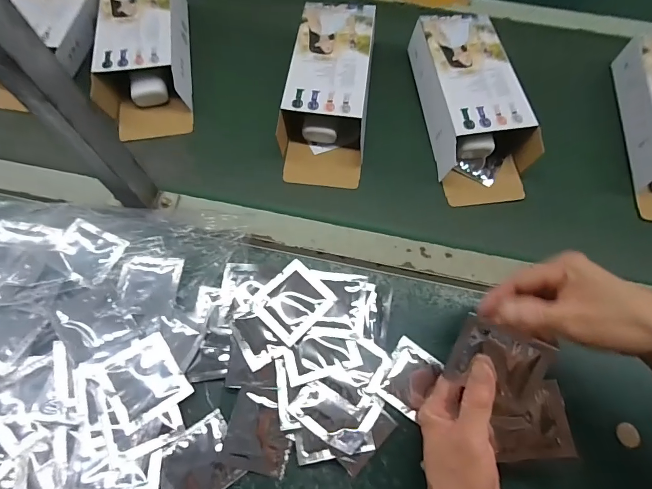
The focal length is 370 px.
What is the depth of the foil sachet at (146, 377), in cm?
35.6
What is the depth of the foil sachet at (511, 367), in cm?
31.2
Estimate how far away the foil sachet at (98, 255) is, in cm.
41.5
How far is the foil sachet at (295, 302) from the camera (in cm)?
37.8
